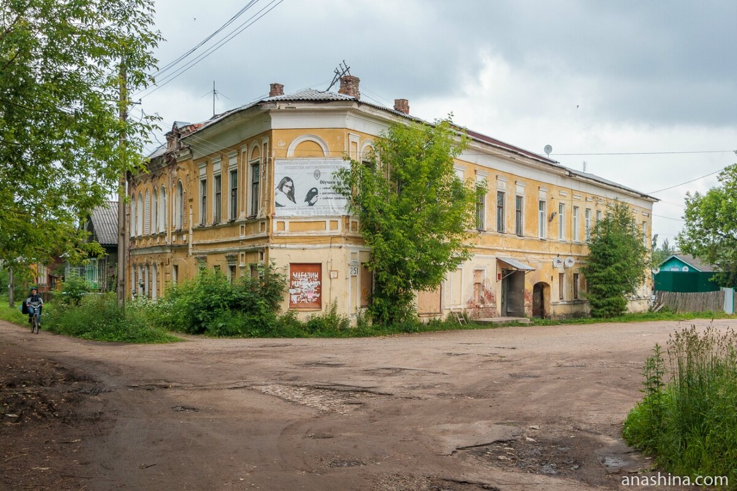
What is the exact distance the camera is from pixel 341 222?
22.8 meters

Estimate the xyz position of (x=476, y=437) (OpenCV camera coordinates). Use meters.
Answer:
(1.20, 2.14, 7.56)

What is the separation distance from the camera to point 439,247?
22844 millimetres

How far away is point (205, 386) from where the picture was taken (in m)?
11.0

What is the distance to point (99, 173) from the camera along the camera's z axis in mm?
12945

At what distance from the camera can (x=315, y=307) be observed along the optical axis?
894 inches

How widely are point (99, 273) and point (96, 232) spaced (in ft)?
18.4

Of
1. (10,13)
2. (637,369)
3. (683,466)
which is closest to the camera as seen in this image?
(683,466)

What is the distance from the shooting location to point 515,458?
6.84 meters

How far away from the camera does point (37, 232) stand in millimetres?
12469

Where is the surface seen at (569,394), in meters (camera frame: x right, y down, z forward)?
(3.04, 2.26, 10.27)

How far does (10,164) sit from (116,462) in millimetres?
7726

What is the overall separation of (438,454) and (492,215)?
2435 cm

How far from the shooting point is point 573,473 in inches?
250

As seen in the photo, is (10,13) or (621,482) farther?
(10,13)

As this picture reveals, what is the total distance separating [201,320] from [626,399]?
15169 millimetres

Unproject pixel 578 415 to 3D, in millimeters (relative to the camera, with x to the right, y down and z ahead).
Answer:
(2724, 2205, 8812)

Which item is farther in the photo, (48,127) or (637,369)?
(637,369)

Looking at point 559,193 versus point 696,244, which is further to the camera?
point 696,244

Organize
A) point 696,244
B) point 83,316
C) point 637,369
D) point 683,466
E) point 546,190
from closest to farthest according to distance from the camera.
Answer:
point 683,466
point 637,369
point 83,316
point 546,190
point 696,244

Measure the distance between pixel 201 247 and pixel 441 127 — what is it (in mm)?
11638

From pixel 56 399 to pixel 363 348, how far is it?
882 centimetres

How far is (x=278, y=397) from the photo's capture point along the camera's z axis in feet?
33.0
